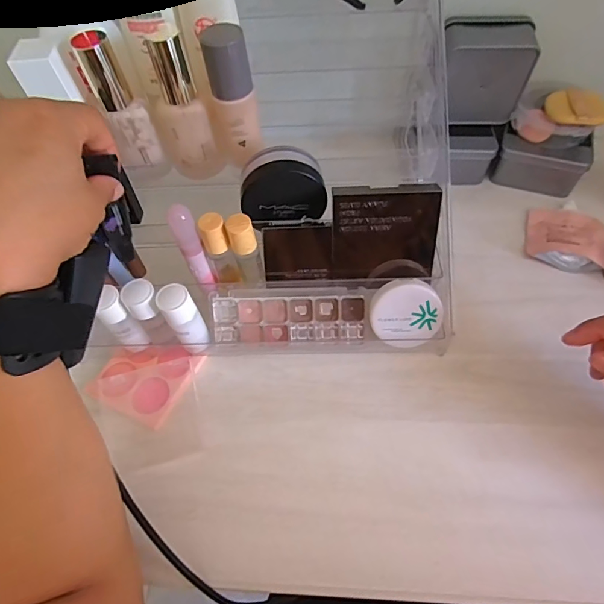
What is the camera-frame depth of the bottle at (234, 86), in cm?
31.3
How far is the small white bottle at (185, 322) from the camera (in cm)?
33.9
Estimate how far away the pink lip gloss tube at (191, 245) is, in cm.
31.8
